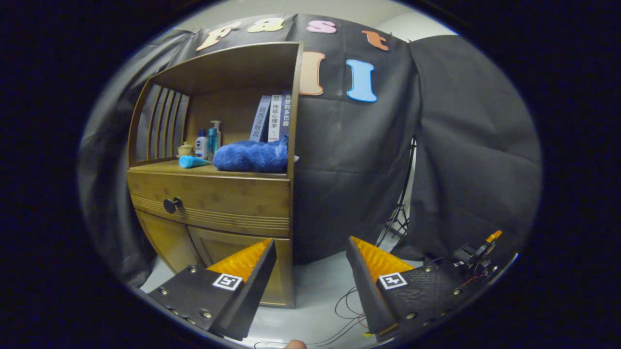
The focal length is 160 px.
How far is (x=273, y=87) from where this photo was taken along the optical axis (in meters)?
0.571

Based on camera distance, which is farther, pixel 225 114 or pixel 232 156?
pixel 225 114

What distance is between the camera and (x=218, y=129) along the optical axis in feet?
1.870

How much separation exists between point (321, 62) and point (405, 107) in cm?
53.7

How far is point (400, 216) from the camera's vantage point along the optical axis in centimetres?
109.9

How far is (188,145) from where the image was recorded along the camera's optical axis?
50.6 centimetres

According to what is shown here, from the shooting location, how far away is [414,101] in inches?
26.98

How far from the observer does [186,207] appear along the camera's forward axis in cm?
28.0

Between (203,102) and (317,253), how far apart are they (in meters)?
1.158

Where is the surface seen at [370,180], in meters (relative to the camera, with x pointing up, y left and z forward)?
(0.002, -0.295, 0.808)

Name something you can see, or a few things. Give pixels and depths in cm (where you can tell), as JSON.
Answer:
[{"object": "folded blue towel", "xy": [253, 156], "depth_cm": 29.0}, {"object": "wooden bamboo cabinet", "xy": [214, 203], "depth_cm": 28.8}, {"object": "countertop", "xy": [160, 167]}]

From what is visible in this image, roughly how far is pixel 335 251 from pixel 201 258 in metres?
0.806

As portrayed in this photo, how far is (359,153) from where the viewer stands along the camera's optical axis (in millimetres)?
736

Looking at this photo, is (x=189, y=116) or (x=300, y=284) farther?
(x=300, y=284)

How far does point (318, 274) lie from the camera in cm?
80.7

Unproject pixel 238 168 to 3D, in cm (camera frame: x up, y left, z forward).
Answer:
(2.8, 15.7, 30.0)

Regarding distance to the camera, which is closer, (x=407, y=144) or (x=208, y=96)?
(x=208, y=96)

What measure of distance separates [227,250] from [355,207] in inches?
26.91
